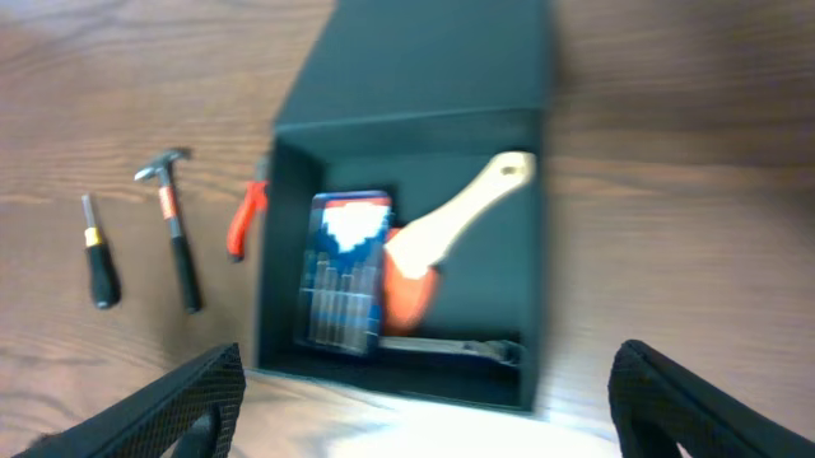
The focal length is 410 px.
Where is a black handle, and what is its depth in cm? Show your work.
Location: (187, 280)
Endpoints: (177, 236), (195, 312)
Span in the image = √((195 - 177)² + (312 - 236)²) = 78 px
True span ≈ 8.2 cm
Depth = focal length × true span / span in the image = 410 × 8.2 / 78 = 43.1 cm
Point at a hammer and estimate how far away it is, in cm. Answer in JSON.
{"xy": [159, 167], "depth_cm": 45.2}
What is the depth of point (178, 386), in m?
0.071
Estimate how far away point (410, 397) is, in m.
0.256
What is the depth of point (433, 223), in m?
0.324
